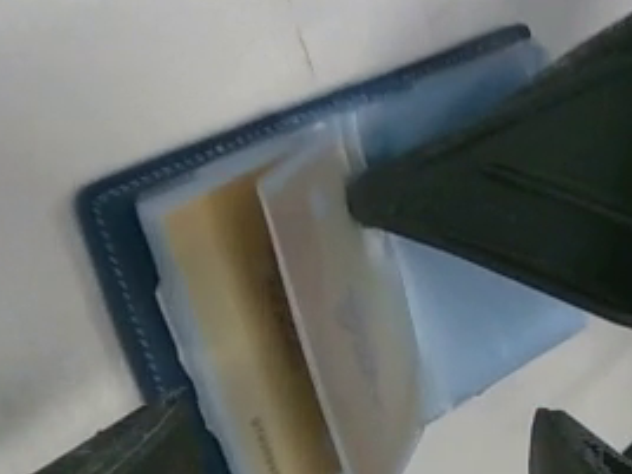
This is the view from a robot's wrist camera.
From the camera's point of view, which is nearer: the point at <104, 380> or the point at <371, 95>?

The point at <104, 380> is closer.

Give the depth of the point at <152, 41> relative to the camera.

I'd estimate 0.21 metres.

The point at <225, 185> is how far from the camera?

It's about 0.22 metres away.

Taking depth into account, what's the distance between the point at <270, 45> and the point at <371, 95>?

~0.03 metres

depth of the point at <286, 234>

About 0.22 metres.

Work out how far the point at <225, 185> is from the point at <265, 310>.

Estimated: 0.03 metres.

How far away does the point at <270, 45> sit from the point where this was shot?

I'd estimate 0.23 metres.

